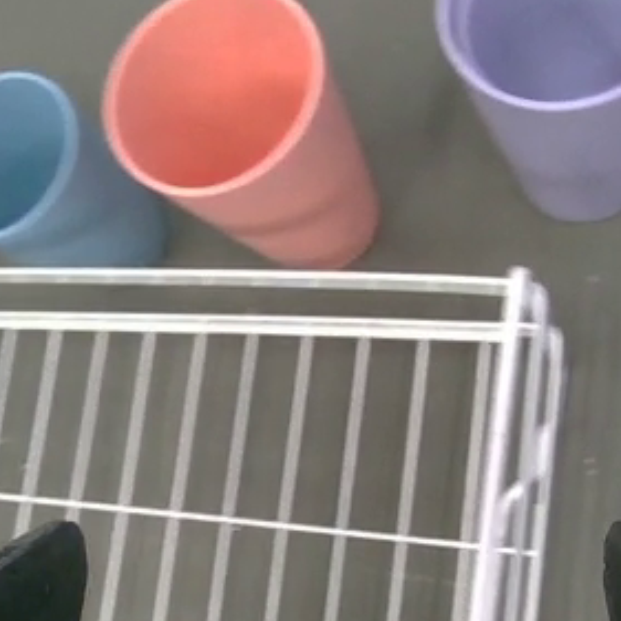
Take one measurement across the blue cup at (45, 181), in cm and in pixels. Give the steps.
Actual size ≈ 8.1 cm
Opposite edges: (45, 78), (45, 266)
Size in the image = 266 - 78 = 188 px
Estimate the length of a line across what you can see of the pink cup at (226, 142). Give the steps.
Actual size ≈ 8.3 cm
Opposite edges: (136, 176), (341, 100)
Size in the image = sqrt((341 - 136)^2 + (176 - 100)^2) = 219 px
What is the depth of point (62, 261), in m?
0.40
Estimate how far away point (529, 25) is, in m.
0.34
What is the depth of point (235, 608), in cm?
41.0
